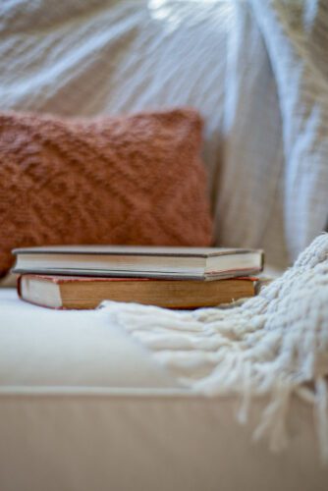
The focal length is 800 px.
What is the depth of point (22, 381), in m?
0.595
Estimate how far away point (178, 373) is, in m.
0.596
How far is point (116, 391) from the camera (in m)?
0.589
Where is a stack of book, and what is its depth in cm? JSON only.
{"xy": [135, 275], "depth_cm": 74.0}
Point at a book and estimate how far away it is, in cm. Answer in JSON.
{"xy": [140, 261], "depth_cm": 74.3}
